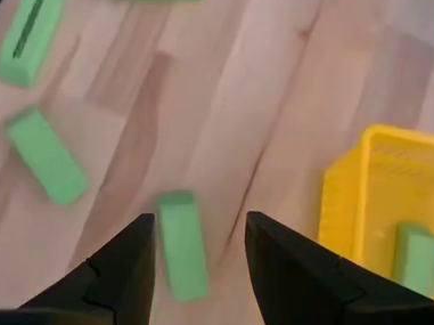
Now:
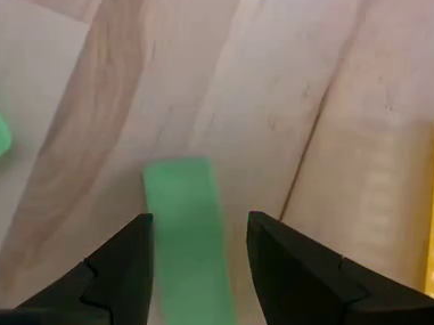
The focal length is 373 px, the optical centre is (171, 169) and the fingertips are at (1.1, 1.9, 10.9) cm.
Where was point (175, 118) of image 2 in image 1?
[175, 169]
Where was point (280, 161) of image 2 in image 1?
[234, 194]
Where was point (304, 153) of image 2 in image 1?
[248, 189]
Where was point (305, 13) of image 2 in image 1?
[249, 108]
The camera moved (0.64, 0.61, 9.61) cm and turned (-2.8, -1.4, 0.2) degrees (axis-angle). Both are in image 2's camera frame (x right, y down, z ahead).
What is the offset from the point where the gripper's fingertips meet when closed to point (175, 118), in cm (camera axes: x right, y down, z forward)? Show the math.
Same point in image 1: (175, 169)
Lens distortion: small
Without the rotation = (175, 169) rotated by (2.8, 1.4, -0.2) degrees = (184, 151)
Disparity in y = 151 - 118 = 33 px
Pixels from centre = 151 - 169 = -18 px
Depth = (focal length · move down - pixels from centre · move ahead) / disparity = (373 · 0.61 - (-18) · 9.61) / 33 = (227.53 - (-172.98)) / 33 = 400.51 / 33 = 12.1 cm
Right of the camera = (x - centre x) · depth / focal length = (175 - 171) · 12.1 / 373 = 0.1 cm
Down from the camera = (y - centre y) · depth / focal length = (118 - 169) · 12.1 / 373 = -1.7 cm
Offset = (right, down, depth) - fingertips = (0.1, -1.7, 12.1) - (1.1, 1.9, 10.9) = (-1.0, -3.6, 1.2) cm
Would the fingertips close on that exact spot? no
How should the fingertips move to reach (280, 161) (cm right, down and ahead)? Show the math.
Same point in image 1: (234, 194)
Lens distortion: small
Without the rotation = (234, 194) rotated by (2.8, 1.4, -0.2) degrees = (243, 176)
Disparity in x = 243 - 280 = -37 px
Pixels from centre = 243 - 171 = 72 px
Depth = (focal length · move right - pixels from centre · move ahead) / disparity = (373 · 0.64 - 72 · 9.61) / (-37) = (238.72 - 691.92) / (-37) = -453.2 / (-37) = 12.2 cm
Right of the camera = (x - centre x) · depth / focal length = (280 - 171) · 12.2 / 373 = 3.6 cm
Down from the camera = (y - centre y) · depth / focal length = (161 - 169) · 12.2 / 373 = -0.3 cm
Offset = (right, down, depth) - fingertips = (3.6, -0.3, 12.2) - (1.1, 1.9, 10.9) = (2.5, -2.2, 1.3) cm
Would the fingertips close on that exact spot? no
